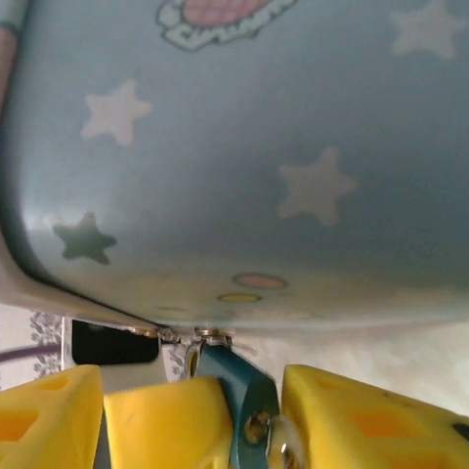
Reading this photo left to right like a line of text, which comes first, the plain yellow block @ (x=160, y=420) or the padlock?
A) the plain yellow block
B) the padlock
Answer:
A
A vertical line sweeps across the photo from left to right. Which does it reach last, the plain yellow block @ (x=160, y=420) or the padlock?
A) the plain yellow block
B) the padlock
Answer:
B
